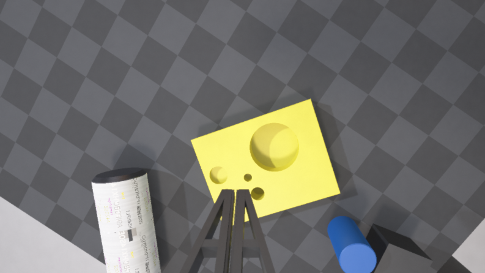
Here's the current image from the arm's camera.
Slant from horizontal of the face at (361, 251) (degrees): 0°
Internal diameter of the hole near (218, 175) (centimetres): 2 centimetres
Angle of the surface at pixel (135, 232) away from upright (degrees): 44°
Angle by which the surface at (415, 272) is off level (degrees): 0°
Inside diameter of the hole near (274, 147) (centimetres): 5 centimetres
